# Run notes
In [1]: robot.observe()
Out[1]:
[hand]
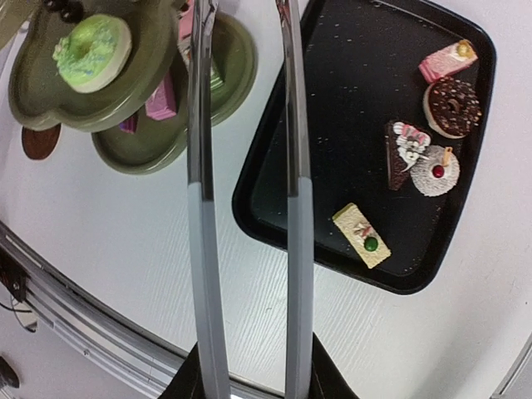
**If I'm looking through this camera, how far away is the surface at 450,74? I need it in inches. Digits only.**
9.8

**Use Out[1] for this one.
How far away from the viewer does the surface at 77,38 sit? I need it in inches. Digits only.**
6.7

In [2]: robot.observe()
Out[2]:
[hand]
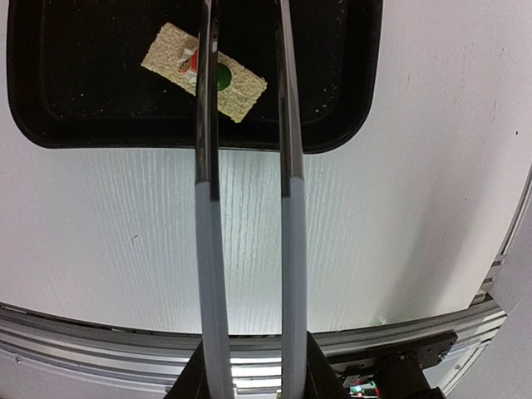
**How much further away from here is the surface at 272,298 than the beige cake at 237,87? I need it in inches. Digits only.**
4.4

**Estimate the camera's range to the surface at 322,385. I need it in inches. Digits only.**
2.5

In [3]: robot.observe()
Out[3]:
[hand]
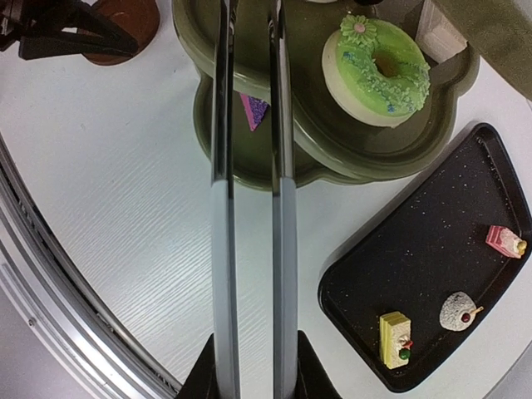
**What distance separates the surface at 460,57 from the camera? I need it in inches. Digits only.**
6.4

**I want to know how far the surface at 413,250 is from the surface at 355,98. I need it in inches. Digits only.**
9.8

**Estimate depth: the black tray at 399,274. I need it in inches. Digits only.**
12.3

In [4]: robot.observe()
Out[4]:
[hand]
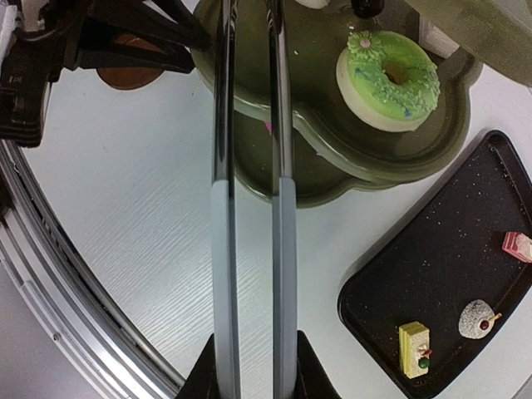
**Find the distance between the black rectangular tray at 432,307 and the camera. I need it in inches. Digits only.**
12.0

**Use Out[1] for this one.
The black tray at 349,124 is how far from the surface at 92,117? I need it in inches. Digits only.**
10.0

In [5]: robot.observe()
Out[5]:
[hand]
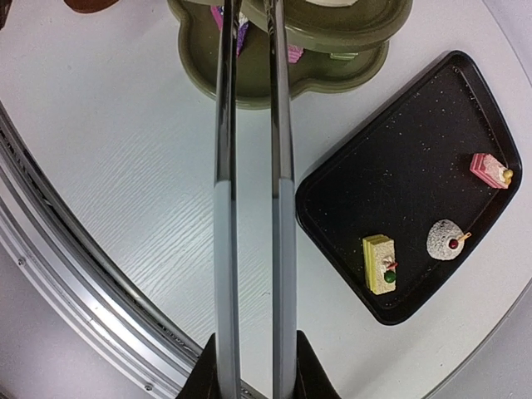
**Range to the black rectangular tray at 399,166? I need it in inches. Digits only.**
12.8

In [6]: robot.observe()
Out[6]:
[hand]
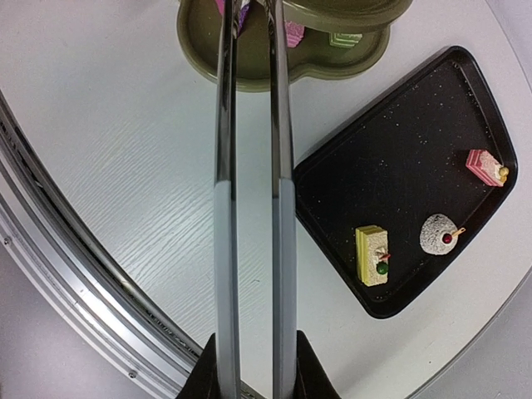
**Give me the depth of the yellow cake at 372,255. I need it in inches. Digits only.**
11.8

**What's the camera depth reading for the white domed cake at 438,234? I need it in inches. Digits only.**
12.4

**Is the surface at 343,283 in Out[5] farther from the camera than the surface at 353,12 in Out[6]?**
yes

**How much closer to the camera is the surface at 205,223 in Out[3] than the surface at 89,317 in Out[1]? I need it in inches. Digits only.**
3.0

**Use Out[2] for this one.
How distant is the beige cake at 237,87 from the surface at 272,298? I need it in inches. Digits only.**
7.3

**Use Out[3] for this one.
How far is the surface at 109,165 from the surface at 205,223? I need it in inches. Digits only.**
4.9

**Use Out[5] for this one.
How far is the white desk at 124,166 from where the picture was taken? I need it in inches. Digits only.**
11.7

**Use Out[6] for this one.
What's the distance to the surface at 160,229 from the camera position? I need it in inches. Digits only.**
11.9

